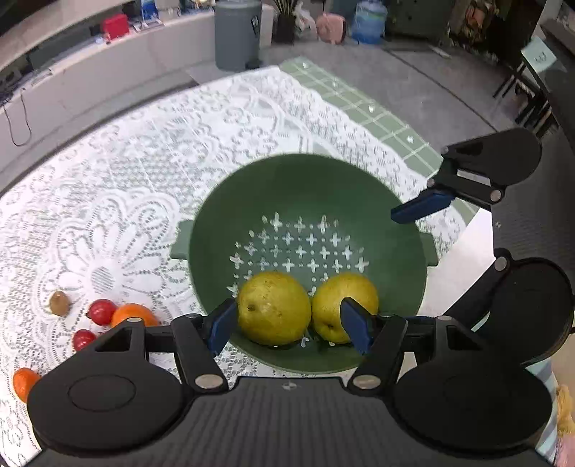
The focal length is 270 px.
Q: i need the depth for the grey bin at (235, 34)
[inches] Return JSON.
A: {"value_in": 41.5}
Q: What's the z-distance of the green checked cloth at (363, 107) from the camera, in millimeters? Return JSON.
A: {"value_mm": 453}
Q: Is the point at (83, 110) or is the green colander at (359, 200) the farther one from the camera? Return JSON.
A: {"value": "point at (83, 110)"}
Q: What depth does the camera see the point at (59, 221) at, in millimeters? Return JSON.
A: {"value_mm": 274}
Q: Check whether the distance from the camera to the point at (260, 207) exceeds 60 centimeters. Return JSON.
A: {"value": false}
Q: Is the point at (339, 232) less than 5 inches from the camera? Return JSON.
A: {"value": false}
